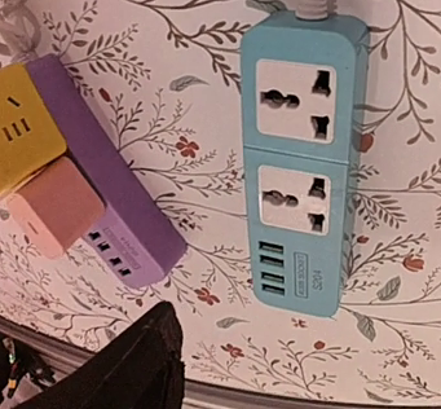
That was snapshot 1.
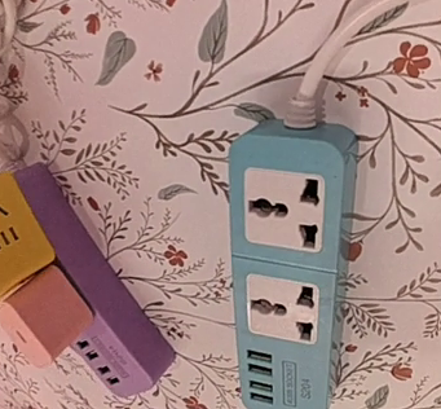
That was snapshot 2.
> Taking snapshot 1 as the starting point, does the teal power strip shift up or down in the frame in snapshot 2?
down
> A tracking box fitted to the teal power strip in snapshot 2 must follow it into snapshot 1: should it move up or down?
up
